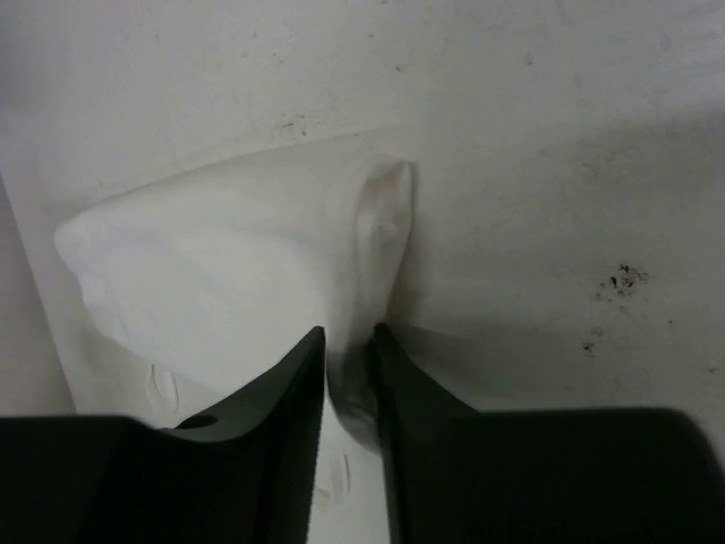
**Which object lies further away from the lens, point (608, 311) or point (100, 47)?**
Point (100, 47).

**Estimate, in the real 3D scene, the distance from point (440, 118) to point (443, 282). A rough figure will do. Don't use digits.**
Two inches.

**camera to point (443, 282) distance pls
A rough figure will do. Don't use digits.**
Five inches.

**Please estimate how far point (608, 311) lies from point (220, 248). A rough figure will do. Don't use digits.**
Six inches.

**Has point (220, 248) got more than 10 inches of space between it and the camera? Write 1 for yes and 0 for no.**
0

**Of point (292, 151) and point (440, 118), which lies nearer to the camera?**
Point (440, 118).

